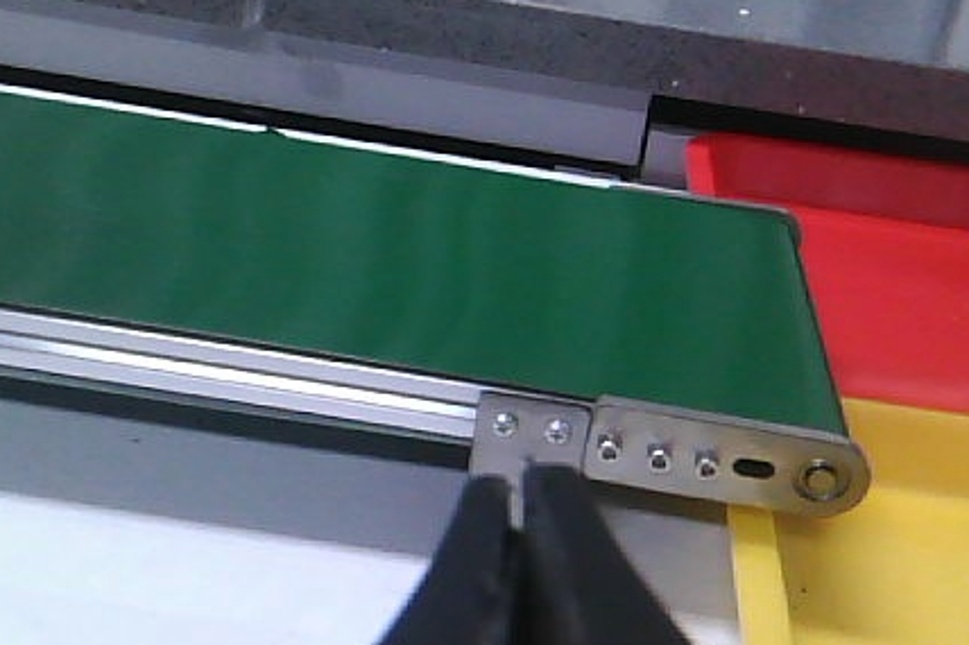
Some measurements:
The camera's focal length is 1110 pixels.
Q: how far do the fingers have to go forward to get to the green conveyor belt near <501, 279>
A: Still 25.4 centimetres.
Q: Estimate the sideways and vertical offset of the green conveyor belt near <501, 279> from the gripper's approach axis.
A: The gripper should go 0.8 centimetres left and 7.0 centimetres down.
